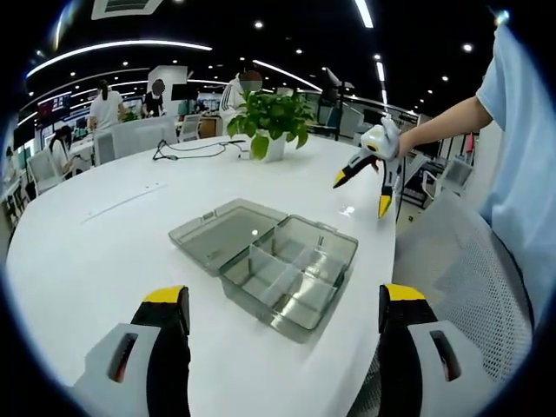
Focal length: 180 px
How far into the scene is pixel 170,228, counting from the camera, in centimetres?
28.9 centimetres
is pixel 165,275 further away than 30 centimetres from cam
no
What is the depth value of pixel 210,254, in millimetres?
217 millimetres
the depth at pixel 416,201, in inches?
98.9 inches
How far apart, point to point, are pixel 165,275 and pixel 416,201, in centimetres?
336.6 centimetres
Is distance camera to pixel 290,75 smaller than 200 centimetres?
no
